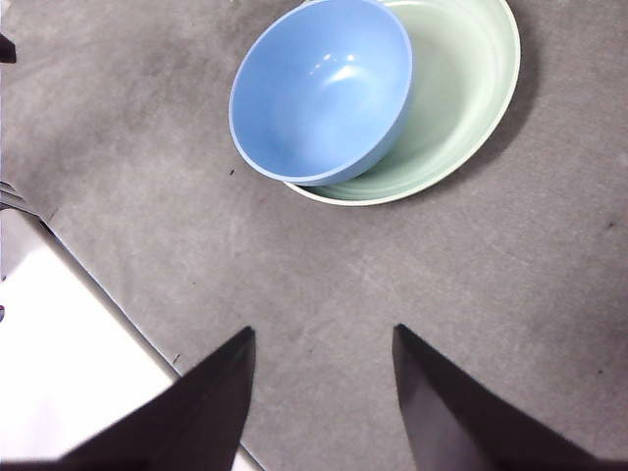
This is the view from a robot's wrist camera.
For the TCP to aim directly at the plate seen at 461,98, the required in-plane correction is 96 mm right and 49 mm up.
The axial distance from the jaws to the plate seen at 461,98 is 215 mm.
